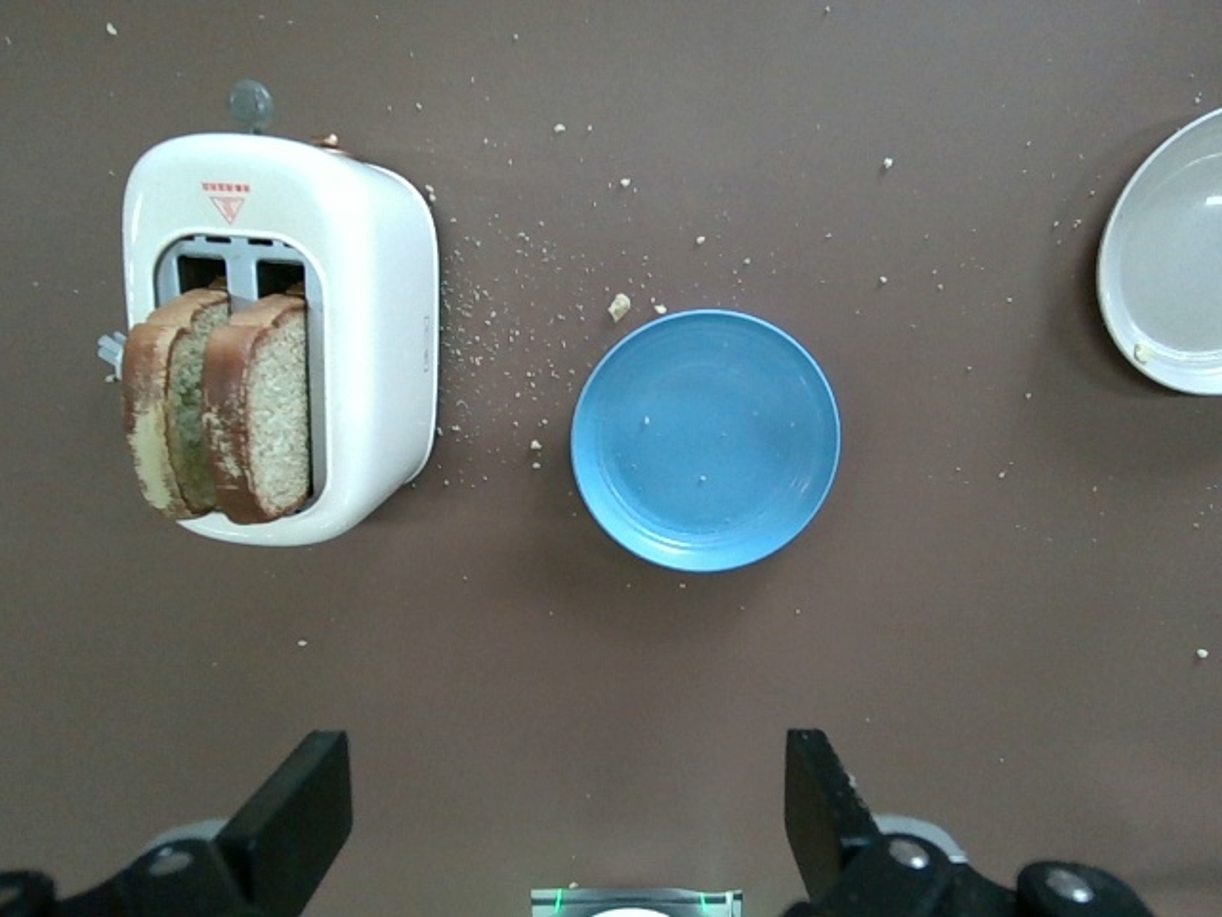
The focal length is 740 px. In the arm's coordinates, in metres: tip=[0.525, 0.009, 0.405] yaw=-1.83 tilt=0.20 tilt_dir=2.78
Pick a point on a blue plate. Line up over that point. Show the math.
Blue plate: at (707, 421)
Going straight down, the gripper lands at: (614, 399)
Gap right in the picture ≈ 0.070 m
Gap up in the picture ≈ -0.019 m
Picture right, in the arm's axes = (cos(yaw), sin(yaw)) = (cos(-1.83), sin(-1.83)) = (-0.256, -0.967)
Picture up, in the arm's axes = (-sin(yaw), cos(yaw)) = (0.967, -0.256)
Move = gap right · picture right + gap up · picture up = 0.070 · (-0.256, -0.967) + (-0.019) · (0.967, -0.256) = (-0.036, -0.063) m
Goal = tip + move = (0.525, 0.009) + (-0.036, -0.063) = (0.489, -0.054) m
Length of the move = √((-0.036)² + (-0.063)²) = 0.073 m
Lined up before moving (within 0.02 m)? 0.073 ≥ 0.02, so no
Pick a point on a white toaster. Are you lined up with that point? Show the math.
White toaster: at (273, 214)
Going straight down, the gripper lands at: (614, 399)
Gap right in the picture ≈ -0.167 m
Gap up in the picture ≈ 0.129 m
Picture right, in the arm's axes = (cos(yaw), sin(yaw)) = (cos(-1.83), sin(-1.83)) = (-0.256, -0.967)
Picture up, in the arm's axes = (-sin(yaw), cos(yaw)) = (0.967, -0.256)
Move = gap right · picture right + gap up · picture up = -0.167 · (-0.256, -0.967) + 0.129 · (0.967, -0.256) = (0.167, 0.128) m
Goal = tip + move = (0.525, 0.009) + (0.167, 0.128) = (0.692, 0.137) m
Length of the move = √(0.167² + 0.128²) = 0.210 m
Lined up (within 0.02 m)? 0.210 ≥ 0.02, so no
